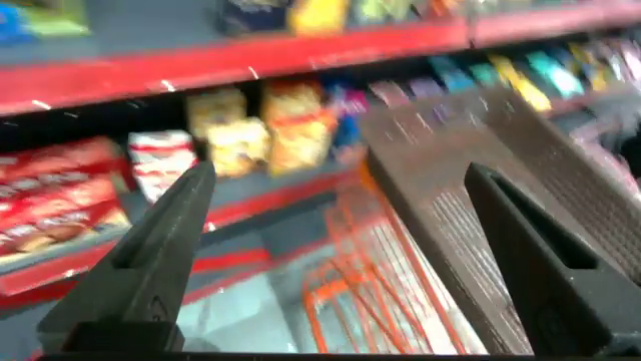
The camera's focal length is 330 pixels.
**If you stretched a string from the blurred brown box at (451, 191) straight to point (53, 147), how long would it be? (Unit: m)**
0.696 m

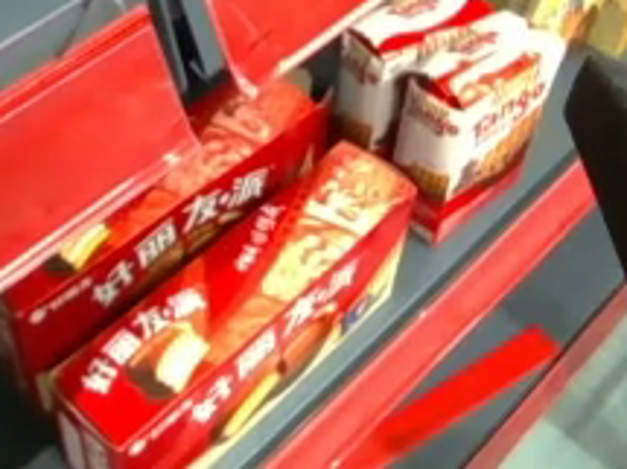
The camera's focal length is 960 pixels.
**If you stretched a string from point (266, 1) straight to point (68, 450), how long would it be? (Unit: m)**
0.375 m

